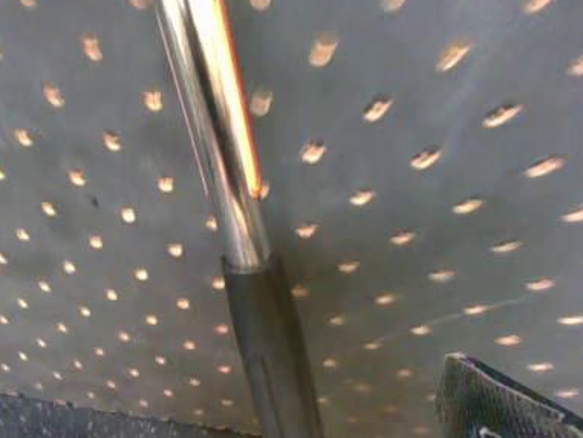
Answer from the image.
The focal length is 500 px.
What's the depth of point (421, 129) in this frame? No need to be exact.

0.12 metres.

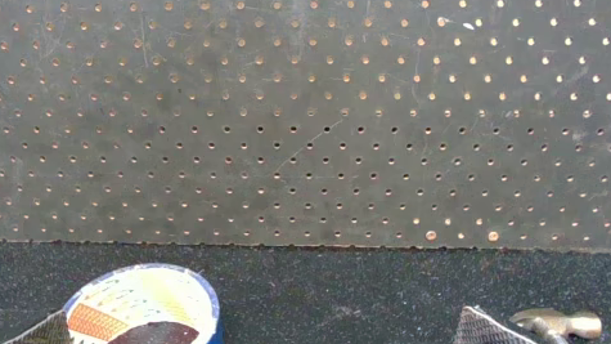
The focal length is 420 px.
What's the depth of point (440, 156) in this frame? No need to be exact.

0.34 metres.

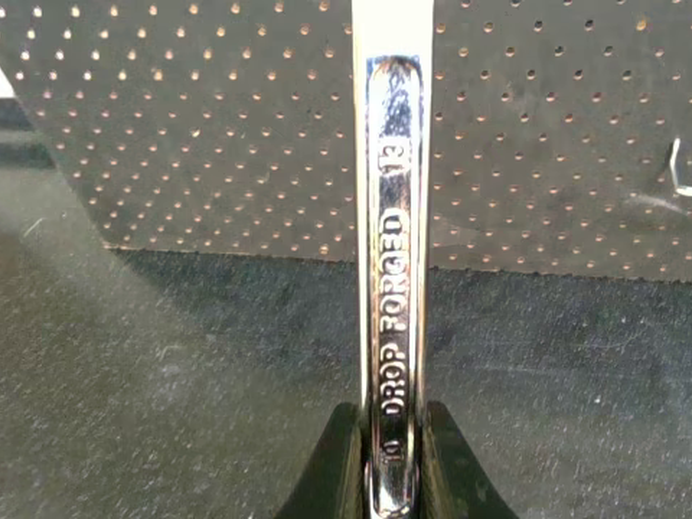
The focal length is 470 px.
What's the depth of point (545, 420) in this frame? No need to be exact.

0.29 metres.

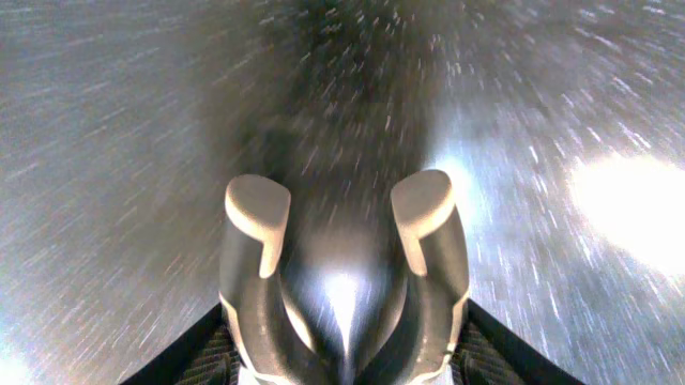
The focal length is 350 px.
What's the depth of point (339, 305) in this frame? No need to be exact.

0.11 metres.

